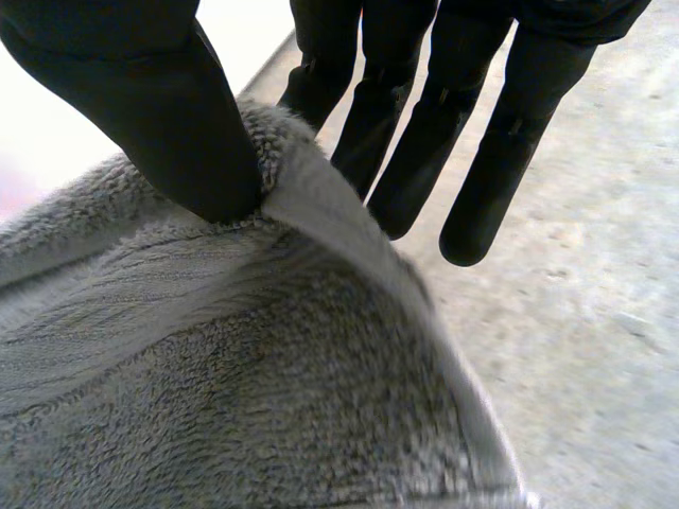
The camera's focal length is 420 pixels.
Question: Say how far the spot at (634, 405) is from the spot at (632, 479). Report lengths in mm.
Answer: 89 mm

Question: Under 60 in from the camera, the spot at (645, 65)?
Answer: yes

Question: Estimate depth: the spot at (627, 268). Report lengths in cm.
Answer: 59 cm

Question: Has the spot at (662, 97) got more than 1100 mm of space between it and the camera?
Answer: no

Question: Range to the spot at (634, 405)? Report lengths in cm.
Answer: 54 cm

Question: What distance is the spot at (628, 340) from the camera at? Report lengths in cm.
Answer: 56 cm

